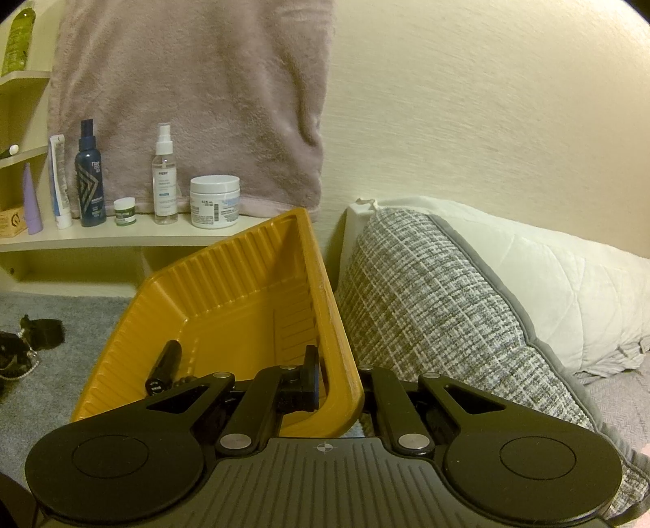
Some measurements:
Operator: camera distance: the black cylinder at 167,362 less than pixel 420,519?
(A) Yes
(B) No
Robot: B
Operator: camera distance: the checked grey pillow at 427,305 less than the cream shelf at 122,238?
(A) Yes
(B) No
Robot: A
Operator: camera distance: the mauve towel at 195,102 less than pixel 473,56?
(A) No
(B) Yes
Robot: B
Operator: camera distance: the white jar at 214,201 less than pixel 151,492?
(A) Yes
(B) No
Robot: B
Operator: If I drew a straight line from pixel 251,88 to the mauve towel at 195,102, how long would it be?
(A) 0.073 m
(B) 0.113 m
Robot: A
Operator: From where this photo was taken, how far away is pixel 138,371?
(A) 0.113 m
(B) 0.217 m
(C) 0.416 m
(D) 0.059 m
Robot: B
